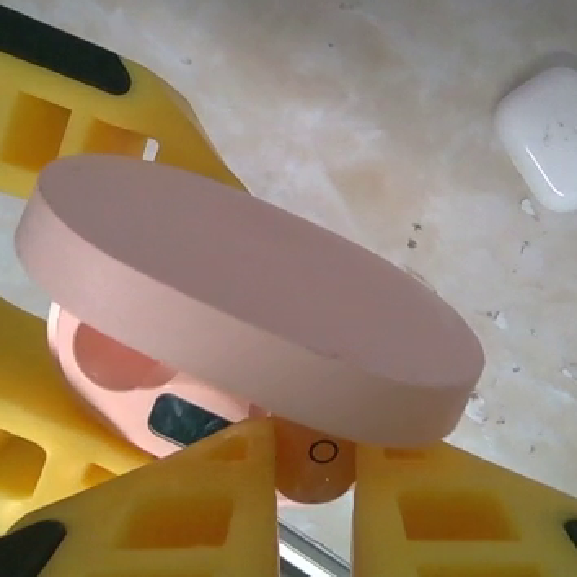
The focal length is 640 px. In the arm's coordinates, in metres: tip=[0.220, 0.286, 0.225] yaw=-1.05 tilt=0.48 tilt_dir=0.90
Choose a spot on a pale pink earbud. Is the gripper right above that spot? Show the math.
Pale pink earbud: pixel (331, 455)
Spot straight below the gripper: (317, 451)
Error right in the image ≈ 0.003 m
Error up in the image ≈ 0.001 m
Image right, in the arm's axes = (cos(yaw), sin(yaw)) = (cos(-1.05), sin(-1.05)) = (0.498, -0.867)
Image up, in the arm's axes = (-sin(yaw), cos(yaw)) = (0.867, 0.498)
Move = error right · image right + error up · image up = 0.003 · (0.498, -0.867) + 0.001 · (0.867, 0.498) = (0.002, -0.002) m
Target = tip + move = (0.220, 0.286) + (0.002, -0.002) = (0.222, 0.284) m
Distance to move = √(0.002² + (-0.002)²) = 0.003 m
Lined up (within 0.02 m)? 0.003 < 0.02, so yes
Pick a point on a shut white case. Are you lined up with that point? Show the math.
Shut white case: pixel (563, 137)
Spot straight below the gripper: (317, 451)
Error right in the image ≈ 0.071 m
Error up in the image ≈ 0.064 m
Image right, in the arm's axes = (cos(yaw), sin(yaw)) = (cos(-1.05), sin(-1.05)) = (0.498, -0.867)
Image up, in the arm's axes = (-sin(yaw), cos(yaw)) = (0.867, 0.498)
Move = error right · image right + error up · image up = 0.071 · (0.498, -0.867) + 0.064 · (0.867, 0.498) = (0.091, -0.030) m
Target = tip + move = (0.220, 0.286) + (0.091, -0.030) = (0.311, 0.256) m
Distance to move = √(0.091² + (-0.030)²) = 0.096 m
Lined up (within 0.02 m)? 0.096 ≥ 0.02, so no
